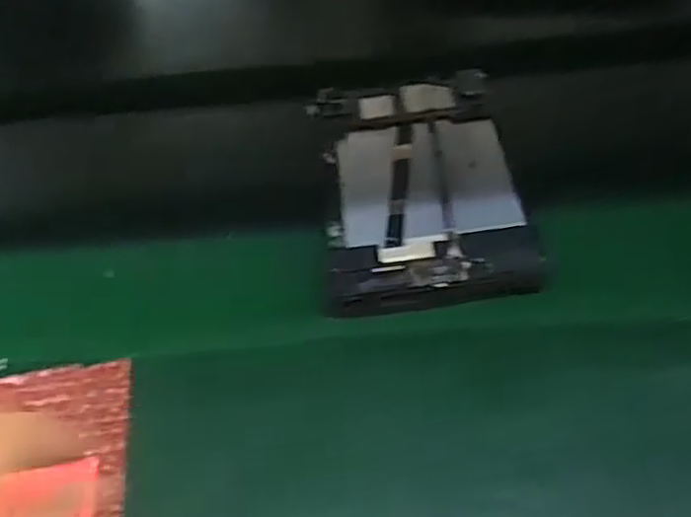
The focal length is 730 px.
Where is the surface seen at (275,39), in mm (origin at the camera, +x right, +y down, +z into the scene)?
(-98, -308, 1032)

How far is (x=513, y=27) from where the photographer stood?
0.70 metres

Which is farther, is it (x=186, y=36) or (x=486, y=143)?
(x=186, y=36)

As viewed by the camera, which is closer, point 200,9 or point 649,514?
point 649,514

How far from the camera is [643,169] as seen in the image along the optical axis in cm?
51.8

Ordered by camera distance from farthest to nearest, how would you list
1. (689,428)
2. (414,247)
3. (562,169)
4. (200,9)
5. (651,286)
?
1. (200,9)
2. (562,169)
3. (414,247)
4. (651,286)
5. (689,428)

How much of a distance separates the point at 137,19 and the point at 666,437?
854mm

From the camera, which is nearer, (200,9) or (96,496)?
(96,496)

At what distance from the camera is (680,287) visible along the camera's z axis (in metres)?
0.44

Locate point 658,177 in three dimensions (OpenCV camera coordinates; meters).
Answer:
(0.214, -0.056, 0.500)

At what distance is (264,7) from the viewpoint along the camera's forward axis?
1018 millimetres

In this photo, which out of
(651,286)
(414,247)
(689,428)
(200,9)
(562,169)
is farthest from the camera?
(200,9)

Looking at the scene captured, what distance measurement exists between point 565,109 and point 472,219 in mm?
157

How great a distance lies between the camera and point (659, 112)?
53.4 centimetres

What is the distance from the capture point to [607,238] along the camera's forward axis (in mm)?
515

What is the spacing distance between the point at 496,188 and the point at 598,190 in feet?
0.25

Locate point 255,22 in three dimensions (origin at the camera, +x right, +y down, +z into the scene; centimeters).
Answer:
(-12.6, -33.1, 102.4)

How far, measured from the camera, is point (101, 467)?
452 millimetres

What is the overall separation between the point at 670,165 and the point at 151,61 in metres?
0.75

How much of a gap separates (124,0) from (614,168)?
72.6cm

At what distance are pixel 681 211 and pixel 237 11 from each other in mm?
733

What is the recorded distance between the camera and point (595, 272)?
516mm

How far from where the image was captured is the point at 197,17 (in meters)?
1.01
